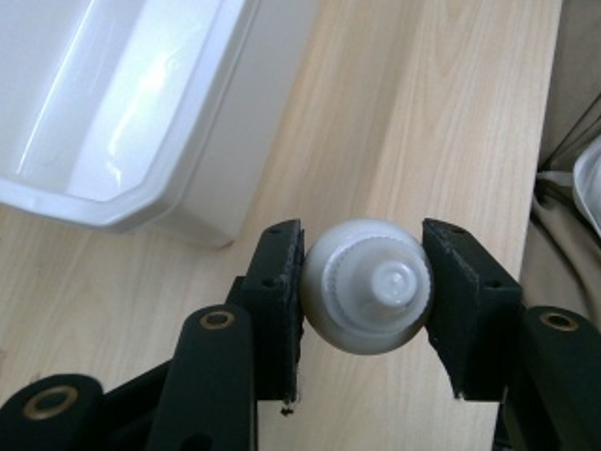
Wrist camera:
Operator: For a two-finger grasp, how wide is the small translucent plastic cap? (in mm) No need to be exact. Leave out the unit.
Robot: 28
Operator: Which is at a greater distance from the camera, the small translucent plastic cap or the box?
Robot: box
